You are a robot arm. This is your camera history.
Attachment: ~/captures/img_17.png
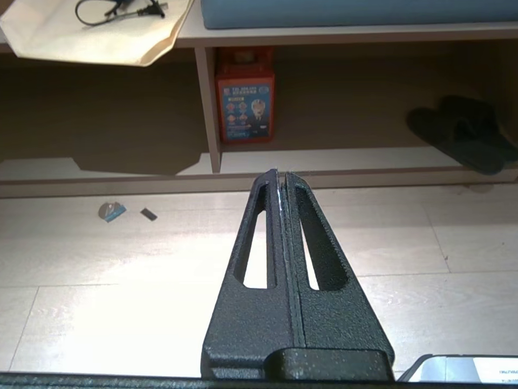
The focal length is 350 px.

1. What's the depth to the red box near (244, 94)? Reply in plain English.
The image puts the red box near (244, 94) at a depth of 0.836 m.
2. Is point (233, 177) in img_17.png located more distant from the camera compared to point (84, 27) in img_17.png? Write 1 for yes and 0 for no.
1
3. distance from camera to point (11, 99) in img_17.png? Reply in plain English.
Point (11, 99) in img_17.png sits 1.042 m from the camera.
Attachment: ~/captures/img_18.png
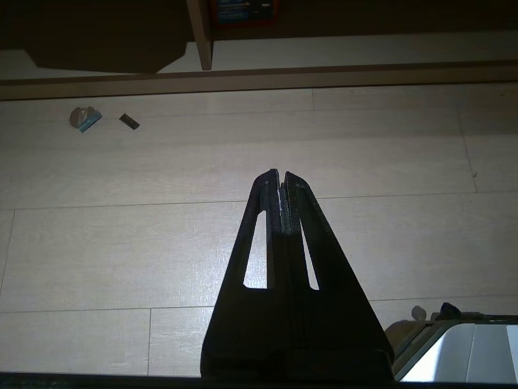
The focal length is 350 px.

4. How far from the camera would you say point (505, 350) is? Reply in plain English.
The camera is separated from point (505, 350) by 0.387 m.
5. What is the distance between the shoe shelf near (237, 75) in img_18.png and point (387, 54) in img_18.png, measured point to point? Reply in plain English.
The straight-line distance between the shoe shelf near (237, 75) in img_18.png and point (387, 54) in img_18.png is 0.309 m.
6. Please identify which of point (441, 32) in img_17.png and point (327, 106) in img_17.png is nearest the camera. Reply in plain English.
Of point (441, 32) in img_17.png and point (327, 106) in img_17.png, the one in front from the camera's view is point (441, 32) in img_17.png.
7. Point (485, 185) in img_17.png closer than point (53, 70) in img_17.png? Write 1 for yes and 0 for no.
1
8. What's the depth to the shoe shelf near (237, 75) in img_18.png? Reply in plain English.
In camera coordinates, the shoe shelf near (237, 75) in img_18.png has a depth of 0.724 m.
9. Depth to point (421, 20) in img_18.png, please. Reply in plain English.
The image puts point (421, 20) in img_18.png at a depth of 0.741 m.
